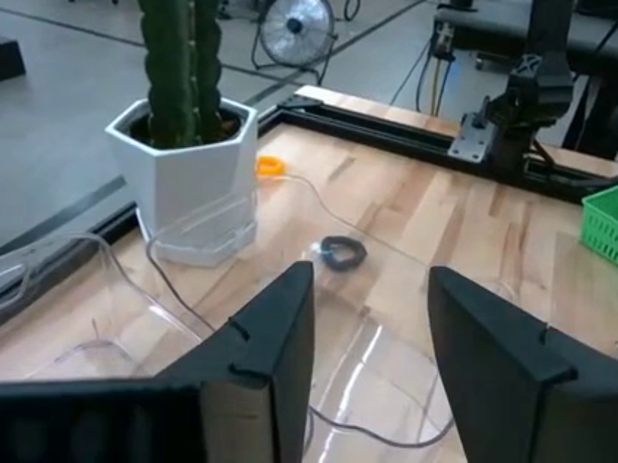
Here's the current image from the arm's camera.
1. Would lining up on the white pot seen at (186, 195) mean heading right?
No.
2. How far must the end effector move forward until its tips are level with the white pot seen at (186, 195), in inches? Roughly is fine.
Close to 13 inches.
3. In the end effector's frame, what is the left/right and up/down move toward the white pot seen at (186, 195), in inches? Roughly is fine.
Move 6 inches left and 4 inches down.
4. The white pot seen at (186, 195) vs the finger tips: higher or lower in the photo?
In the photo, the white pot seen at (186, 195) appears higher than the finger tips.
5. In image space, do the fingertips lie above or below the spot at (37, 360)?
In the photo, the fingertips are above the spot at (37, 360).
